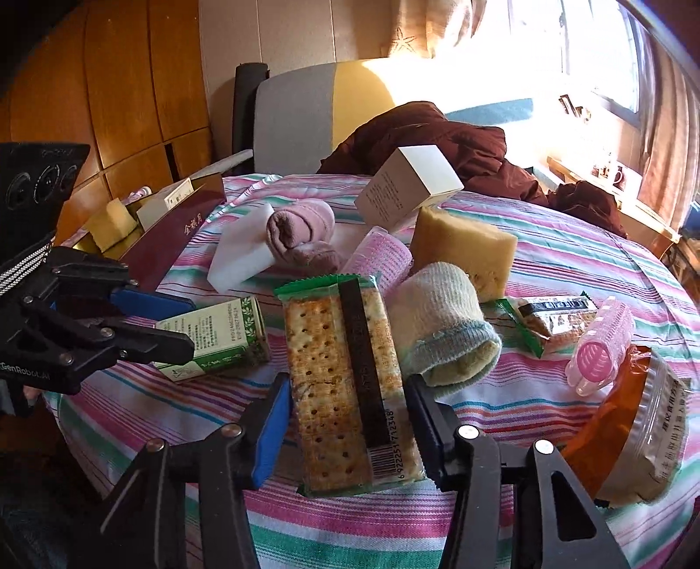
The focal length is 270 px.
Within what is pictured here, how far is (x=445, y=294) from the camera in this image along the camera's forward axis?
5.20 inches

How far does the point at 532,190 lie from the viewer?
375 millimetres

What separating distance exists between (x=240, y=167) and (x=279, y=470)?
126.3 cm

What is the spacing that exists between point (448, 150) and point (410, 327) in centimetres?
34.8

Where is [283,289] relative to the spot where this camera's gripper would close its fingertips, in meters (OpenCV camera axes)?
(-0.034, -0.045, 0.003)

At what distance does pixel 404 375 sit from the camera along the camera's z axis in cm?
12.4

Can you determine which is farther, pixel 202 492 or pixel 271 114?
pixel 271 114

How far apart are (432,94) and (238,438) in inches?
41.43

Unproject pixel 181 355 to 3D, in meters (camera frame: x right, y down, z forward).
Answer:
(-0.087, 0.024, 0.119)

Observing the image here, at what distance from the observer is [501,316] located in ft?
0.600

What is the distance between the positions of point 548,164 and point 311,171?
1.070 meters

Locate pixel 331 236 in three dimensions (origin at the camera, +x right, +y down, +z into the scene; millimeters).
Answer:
(-14, -60, 222)

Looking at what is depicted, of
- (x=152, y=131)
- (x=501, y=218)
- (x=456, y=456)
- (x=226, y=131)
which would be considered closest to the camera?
(x=456, y=456)

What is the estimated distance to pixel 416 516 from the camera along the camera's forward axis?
90 millimetres

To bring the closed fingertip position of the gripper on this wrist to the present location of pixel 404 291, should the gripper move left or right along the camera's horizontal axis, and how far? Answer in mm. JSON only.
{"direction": "right", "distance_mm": 29}

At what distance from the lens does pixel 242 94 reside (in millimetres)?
902

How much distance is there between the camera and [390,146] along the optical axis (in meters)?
0.381

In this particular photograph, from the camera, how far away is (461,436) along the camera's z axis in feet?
0.235

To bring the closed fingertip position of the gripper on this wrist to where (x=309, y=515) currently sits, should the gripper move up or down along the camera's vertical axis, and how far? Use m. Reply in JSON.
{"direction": "down", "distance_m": 0.057}

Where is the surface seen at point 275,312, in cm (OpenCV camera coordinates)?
(-5.4, 0.3, 19.4)

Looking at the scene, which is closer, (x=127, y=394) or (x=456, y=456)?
(x=456, y=456)

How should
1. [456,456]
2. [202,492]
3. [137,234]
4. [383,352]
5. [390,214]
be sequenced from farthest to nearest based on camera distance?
[137,234], [390,214], [383,352], [456,456], [202,492]

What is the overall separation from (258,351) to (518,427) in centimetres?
15.3

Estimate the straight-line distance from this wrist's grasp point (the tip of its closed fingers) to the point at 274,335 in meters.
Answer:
0.071

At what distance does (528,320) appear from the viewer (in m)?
0.162

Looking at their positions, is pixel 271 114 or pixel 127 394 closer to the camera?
pixel 127 394

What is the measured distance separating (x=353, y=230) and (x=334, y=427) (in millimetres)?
187
